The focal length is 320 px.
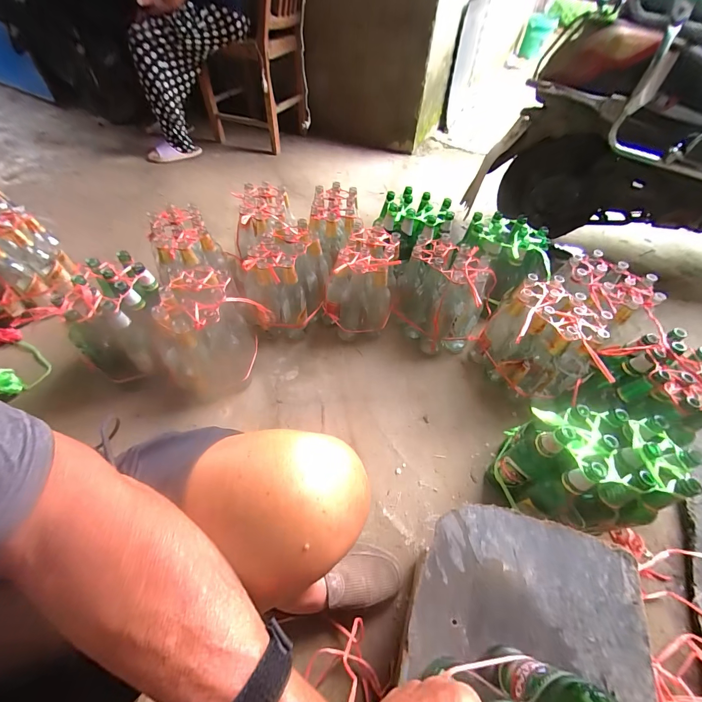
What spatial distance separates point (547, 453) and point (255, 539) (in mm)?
555

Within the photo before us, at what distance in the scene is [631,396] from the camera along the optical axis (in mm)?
672

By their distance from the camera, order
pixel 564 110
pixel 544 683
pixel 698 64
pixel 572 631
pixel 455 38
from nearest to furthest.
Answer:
pixel 544 683 < pixel 572 631 < pixel 698 64 < pixel 564 110 < pixel 455 38

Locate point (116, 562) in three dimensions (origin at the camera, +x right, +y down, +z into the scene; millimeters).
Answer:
(-141, 127, 191)

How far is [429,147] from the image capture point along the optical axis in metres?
1.96

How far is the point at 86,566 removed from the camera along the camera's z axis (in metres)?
0.19

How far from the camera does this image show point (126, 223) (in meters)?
1.51

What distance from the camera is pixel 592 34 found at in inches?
35.30

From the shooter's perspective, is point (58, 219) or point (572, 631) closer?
point (572, 631)

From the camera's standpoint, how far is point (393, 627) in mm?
580

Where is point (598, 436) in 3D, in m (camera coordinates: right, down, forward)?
(0.432, 0.149, 0.554)

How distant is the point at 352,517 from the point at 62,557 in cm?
17.9

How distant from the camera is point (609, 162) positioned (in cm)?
104.4

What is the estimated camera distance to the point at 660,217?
1.14 meters

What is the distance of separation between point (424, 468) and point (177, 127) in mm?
2115

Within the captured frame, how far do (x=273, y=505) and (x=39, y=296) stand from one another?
1210 mm

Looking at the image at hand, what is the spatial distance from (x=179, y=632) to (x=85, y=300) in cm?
80.0

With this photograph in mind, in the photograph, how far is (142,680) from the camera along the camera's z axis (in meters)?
0.18

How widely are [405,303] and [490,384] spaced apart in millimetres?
345

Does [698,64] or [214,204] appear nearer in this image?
[698,64]

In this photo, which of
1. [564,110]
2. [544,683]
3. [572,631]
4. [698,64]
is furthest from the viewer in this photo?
[564,110]

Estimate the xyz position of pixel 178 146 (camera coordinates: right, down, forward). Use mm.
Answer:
(-977, -1157, 1794)

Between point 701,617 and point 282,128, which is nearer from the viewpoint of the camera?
point 701,617
